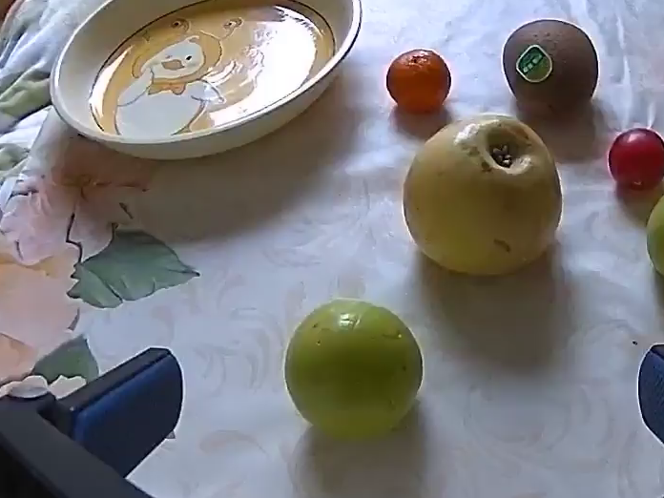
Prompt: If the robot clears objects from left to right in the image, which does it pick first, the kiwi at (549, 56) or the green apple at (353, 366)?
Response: The green apple.

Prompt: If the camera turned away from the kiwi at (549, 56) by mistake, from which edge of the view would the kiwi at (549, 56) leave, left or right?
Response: Right.

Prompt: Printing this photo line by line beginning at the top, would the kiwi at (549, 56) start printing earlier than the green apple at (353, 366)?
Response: Yes.

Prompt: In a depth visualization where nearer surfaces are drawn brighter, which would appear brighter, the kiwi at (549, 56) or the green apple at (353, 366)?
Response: The green apple.

